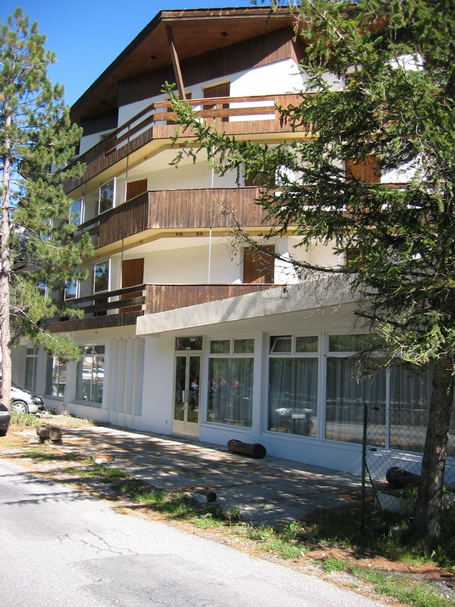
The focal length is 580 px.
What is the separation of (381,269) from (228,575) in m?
3.67

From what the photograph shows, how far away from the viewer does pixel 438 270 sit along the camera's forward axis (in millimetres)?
6590

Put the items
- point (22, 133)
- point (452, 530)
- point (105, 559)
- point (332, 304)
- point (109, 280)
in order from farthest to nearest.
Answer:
point (109, 280) > point (22, 133) > point (332, 304) > point (452, 530) > point (105, 559)

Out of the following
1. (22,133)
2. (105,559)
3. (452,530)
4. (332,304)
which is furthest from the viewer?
(22,133)

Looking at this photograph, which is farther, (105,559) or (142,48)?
(142,48)

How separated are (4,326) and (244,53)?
490 inches

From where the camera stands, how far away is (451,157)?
6301 mm

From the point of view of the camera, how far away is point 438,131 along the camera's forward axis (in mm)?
6367

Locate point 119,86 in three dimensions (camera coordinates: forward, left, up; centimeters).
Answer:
(2522, 469, 944)

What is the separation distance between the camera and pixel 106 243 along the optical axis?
2159 cm

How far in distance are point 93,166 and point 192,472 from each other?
1624 centimetres

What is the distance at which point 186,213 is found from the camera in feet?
61.1

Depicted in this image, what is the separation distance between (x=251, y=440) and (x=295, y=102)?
1059 centimetres

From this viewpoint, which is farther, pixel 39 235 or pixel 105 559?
pixel 39 235

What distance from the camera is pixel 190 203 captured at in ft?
61.0

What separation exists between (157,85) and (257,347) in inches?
559

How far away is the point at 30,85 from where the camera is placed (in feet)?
60.1

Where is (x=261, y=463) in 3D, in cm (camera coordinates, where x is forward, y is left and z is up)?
(1278, -75, -353)

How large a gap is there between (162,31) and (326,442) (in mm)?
15886

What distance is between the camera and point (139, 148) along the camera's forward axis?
802 inches

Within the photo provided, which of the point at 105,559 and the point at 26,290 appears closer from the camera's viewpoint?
the point at 105,559

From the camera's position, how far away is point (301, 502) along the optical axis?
9234mm

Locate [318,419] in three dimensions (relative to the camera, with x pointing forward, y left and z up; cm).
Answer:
(1254, -198, -252)
